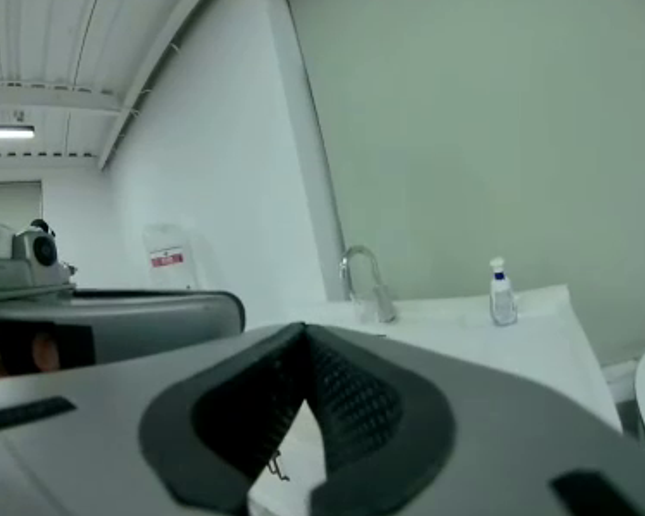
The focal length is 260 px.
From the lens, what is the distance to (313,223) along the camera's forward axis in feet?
3.183

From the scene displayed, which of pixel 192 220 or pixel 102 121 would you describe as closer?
pixel 192 220

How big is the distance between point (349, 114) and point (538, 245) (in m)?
0.812

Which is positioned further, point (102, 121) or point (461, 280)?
point (102, 121)

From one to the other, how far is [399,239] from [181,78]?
5.842 feet

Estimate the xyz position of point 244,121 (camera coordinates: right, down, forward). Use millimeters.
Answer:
(-373, -630, 1082)

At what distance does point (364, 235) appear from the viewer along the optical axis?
1.012m

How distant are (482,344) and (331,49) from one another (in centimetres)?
118.2

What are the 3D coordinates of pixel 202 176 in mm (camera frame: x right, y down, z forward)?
(-701, -452, 1380)

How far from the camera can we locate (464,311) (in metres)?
0.676

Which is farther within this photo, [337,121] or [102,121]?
[102,121]

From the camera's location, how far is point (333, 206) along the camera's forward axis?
1.053 m

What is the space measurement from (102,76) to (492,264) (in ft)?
9.946

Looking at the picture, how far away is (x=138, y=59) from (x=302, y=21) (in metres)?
1.694

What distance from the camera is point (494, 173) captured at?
69.3 centimetres

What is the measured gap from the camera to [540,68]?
51.5 cm

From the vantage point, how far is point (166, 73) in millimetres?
1551

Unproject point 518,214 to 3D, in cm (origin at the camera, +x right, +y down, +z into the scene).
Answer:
(59.0, -10.5, 68.1)

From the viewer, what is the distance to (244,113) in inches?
42.32

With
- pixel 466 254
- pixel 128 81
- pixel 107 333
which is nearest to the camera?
pixel 107 333

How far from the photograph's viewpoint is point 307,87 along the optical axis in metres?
1.001

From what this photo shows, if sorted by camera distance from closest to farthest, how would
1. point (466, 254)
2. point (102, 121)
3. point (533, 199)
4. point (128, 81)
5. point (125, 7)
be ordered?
1. point (533, 199)
2. point (466, 254)
3. point (125, 7)
4. point (128, 81)
5. point (102, 121)

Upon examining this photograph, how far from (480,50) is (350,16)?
568 mm
